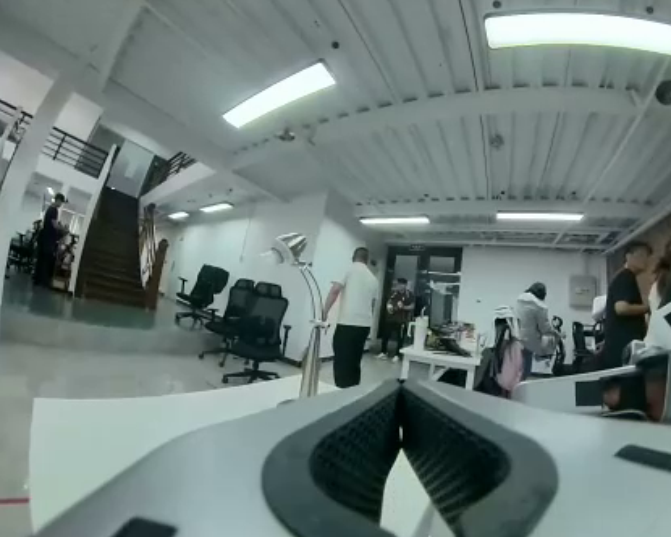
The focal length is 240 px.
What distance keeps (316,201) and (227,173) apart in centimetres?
146.9

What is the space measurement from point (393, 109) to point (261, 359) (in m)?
2.851

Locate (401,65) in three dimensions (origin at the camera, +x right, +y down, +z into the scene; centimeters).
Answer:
(44.1, -162.8, 155.5)

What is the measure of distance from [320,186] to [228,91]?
206.4cm

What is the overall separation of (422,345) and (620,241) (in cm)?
439.3

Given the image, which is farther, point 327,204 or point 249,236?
point 249,236

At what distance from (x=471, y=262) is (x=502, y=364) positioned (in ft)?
10.240

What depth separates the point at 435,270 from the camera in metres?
4.625

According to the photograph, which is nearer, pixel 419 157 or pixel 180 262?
pixel 419 157

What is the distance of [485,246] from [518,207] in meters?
1.519

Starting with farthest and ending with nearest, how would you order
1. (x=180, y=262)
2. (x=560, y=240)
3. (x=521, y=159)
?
1. (x=180, y=262)
2. (x=560, y=240)
3. (x=521, y=159)

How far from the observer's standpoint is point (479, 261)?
4.275 meters

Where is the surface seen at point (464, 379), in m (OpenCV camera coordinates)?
(1.094, 1.000, 1.833)

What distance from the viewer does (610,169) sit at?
1.574m

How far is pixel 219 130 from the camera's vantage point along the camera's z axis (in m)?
2.916

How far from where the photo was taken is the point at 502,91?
1398 mm

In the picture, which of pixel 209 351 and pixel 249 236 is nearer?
pixel 209 351

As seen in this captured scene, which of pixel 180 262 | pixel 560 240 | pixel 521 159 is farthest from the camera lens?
pixel 180 262

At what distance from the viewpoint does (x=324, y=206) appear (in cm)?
397.3

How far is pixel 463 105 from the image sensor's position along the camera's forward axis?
160.3 centimetres

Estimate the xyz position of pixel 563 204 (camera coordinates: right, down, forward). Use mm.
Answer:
(3225, -950, 2478)

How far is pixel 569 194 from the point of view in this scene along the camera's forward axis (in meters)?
2.352

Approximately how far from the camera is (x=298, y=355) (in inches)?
142.84
